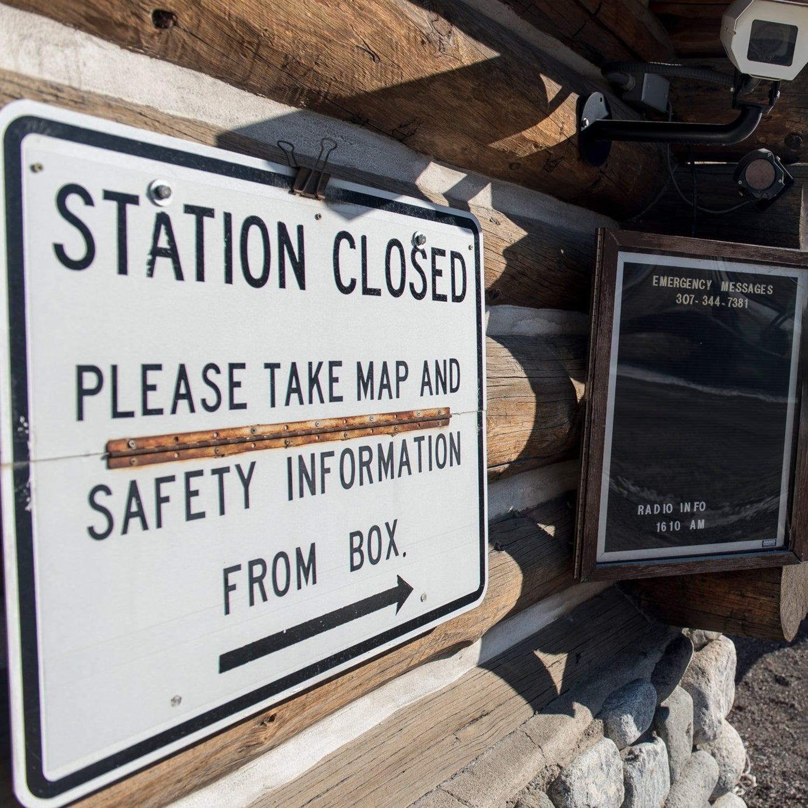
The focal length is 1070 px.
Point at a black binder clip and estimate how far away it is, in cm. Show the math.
Location: (310, 175)
Edges: (312, 199), (320, 140)
Size in the image = √((320 − 312)² + (199 − 140)²) = 60 px
True size ≈ 8.1 cm
Distance = focal length × true size ÷ size in the image = 1070 × 8.1 ÷ 60 = 144.4 cm
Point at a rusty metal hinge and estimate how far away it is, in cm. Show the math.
Location: (266, 436)
Edges: (106, 458), (451, 415)
Size in the image = √((451 − 106)² + (458 − 415)²) = 348 px
True size ≈ 46.1 cm
Distance = focal length × true size ÷ size in the image = 1070 × 46.1 ÷ 348 = 141.7 cm
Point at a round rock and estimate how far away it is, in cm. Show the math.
Location: (711, 688)
Edges: (704, 743), (719, 636)
Size in the image = √((719 − 704)² + (743 − 636)²) = 108 px
True size ≈ 26.4 cm
Distance = focal length × true size ÷ size in the image = 1070 × 26.4 ÷ 108 = 261.6 cm
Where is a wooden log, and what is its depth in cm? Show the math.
Location: (533, 401)
Edges: (521, 470), (544, 338)
Size in the image = √((544 − 521)² + (470 − 338)²) = 134 px
True size ≈ 24.9 cm
Distance = focal length × true size ÷ size in the image = 1070 × 24.9 ÷ 134 = 198.8 cm
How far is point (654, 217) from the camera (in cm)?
237.5
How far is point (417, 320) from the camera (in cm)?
162.0
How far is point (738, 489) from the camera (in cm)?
218.8
